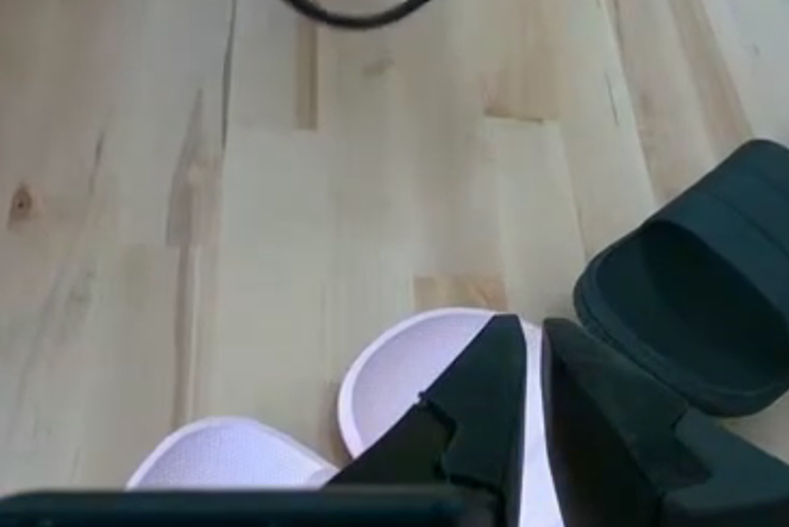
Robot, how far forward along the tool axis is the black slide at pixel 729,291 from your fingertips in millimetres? 167 millimeters
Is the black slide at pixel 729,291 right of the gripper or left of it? right
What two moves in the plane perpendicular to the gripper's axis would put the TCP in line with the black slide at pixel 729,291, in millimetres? 97 millimeters right / 69 millimeters down
